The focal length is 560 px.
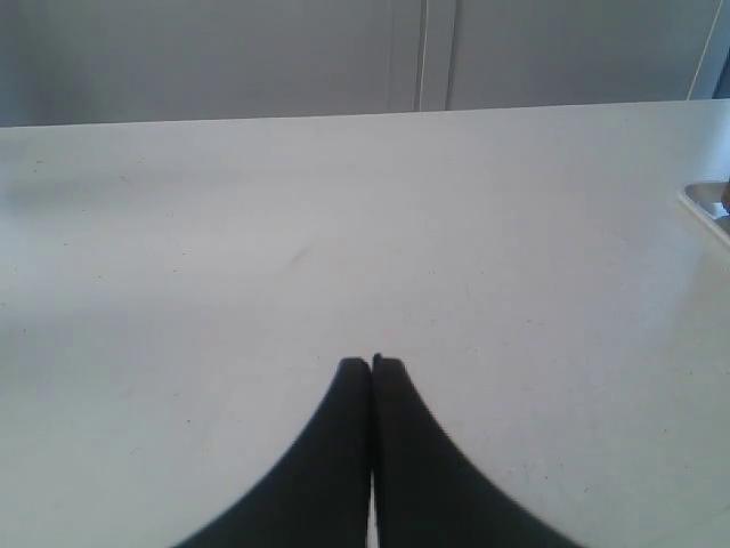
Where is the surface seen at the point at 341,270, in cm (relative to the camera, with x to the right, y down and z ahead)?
(-1.6, 1.6, 42.7)

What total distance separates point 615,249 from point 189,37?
83.9 cm

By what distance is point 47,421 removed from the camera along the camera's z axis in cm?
30.0

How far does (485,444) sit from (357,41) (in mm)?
898

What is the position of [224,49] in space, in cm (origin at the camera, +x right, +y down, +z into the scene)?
(-25.2, -36.1, 102.5)

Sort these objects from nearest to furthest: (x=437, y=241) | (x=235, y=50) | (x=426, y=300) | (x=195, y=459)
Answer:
1. (x=195, y=459)
2. (x=426, y=300)
3. (x=437, y=241)
4. (x=235, y=50)

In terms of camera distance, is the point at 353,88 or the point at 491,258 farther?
the point at 353,88

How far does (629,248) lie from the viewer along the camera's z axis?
1.508ft

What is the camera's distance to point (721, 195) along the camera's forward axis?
52.2 centimetres

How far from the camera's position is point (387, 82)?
1095 millimetres

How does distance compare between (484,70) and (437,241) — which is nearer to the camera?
(437,241)

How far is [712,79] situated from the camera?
3.892ft

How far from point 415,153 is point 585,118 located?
0.258m

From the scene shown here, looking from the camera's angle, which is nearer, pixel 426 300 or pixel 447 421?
pixel 447 421

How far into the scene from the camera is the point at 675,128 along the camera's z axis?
694 mm

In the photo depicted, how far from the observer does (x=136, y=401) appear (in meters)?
0.314

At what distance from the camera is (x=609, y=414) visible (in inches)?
12.20

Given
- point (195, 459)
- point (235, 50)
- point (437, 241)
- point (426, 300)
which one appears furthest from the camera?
point (235, 50)

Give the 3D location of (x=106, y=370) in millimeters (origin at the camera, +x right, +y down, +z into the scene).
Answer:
(-151, 71, 333)

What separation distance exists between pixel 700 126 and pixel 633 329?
0.457 metres

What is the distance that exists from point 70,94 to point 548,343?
3.253ft

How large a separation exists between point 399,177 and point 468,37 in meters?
0.608

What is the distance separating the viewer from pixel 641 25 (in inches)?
43.11
